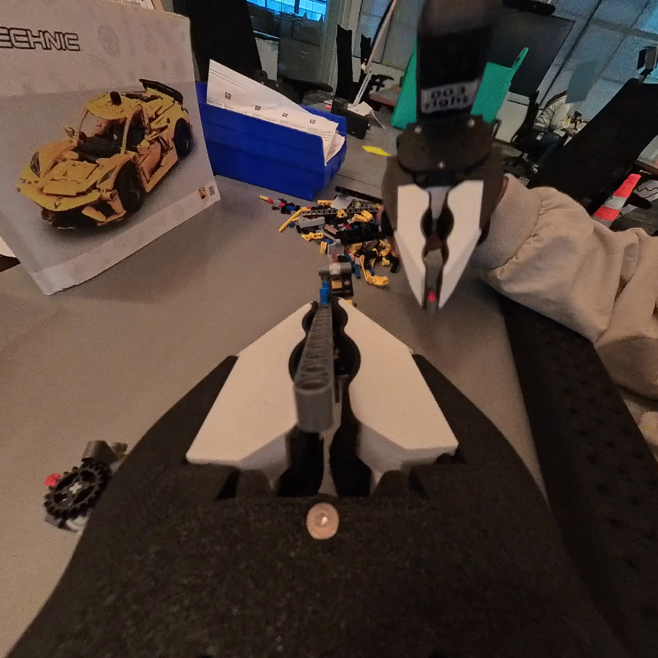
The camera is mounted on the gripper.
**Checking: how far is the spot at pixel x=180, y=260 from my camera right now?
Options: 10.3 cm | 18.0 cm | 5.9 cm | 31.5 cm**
31.5 cm

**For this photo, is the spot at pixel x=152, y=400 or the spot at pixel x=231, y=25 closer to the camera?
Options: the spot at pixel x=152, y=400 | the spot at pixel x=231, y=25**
the spot at pixel x=152, y=400

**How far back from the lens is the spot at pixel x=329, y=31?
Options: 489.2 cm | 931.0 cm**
489.2 cm

